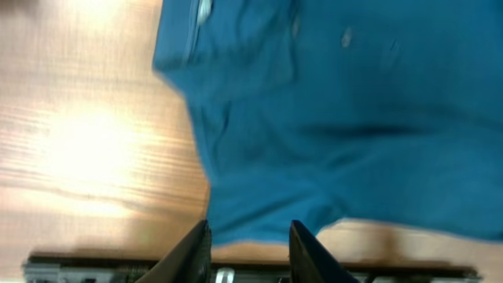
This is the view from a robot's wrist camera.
[request] Is the gap between the fingertips and the blue fabric at pixel 343,90 smaller than 50 centimetres? Answer yes or no.
[reply] Yes.
